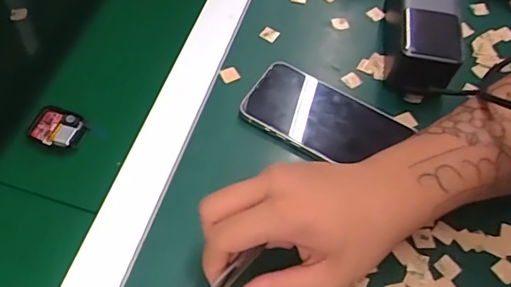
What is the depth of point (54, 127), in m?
0.422
